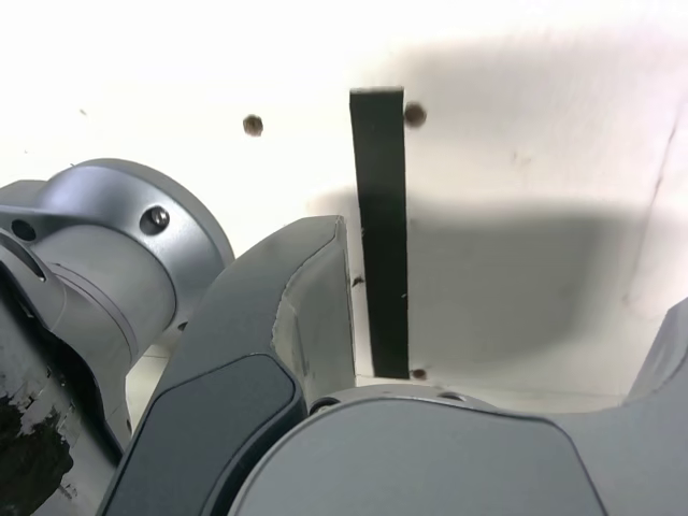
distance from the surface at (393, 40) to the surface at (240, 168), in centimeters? 8.0 centimeters or so.
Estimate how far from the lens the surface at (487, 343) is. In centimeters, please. 20.5 centimeters, roughly.
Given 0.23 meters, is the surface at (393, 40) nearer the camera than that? Yep
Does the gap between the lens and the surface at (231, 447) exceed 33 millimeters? Yep
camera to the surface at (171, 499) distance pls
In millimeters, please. 56 millimeters, roughly.
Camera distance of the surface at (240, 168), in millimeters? Approximately 181 millimeters.
